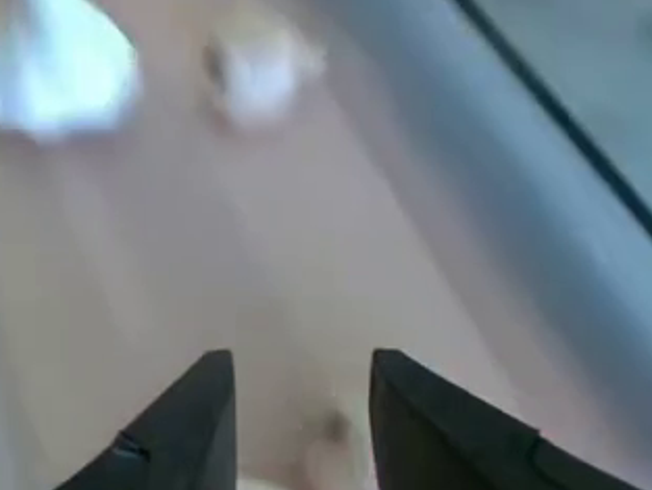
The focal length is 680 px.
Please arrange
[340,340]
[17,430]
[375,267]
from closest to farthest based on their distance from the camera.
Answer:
[17,430] → [340,340] → [375,267]

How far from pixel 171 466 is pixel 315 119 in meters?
0.24

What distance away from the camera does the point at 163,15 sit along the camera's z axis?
29.9cm

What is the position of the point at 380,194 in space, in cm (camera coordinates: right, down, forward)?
(2.1, -2.0, 28.2)

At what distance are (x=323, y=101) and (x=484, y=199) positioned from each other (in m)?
0.08

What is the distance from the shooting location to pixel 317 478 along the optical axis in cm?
21.0

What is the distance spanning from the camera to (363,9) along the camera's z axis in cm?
34.1

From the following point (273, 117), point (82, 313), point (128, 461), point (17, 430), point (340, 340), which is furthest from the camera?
point (273, 117)

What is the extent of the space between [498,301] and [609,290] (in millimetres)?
38

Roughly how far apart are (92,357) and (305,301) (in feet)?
0.25

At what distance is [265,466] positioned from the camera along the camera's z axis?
0.676ft

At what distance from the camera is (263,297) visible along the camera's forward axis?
0.782ft

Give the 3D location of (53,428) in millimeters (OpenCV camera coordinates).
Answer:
(-81, 55, 191)

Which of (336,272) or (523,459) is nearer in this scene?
(523,459)

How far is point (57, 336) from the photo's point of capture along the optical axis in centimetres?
20.6

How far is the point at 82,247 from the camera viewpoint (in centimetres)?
22.6

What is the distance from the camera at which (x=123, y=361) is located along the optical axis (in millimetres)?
209

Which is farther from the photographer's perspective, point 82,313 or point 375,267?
point 375,267

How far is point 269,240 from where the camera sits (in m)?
0.25

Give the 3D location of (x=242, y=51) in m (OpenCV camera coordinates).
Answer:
(-0.033, -0.075, 0.264)

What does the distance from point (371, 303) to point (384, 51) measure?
0.14 metres

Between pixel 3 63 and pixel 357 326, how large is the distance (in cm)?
15.1

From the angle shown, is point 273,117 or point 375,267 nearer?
point 375,267
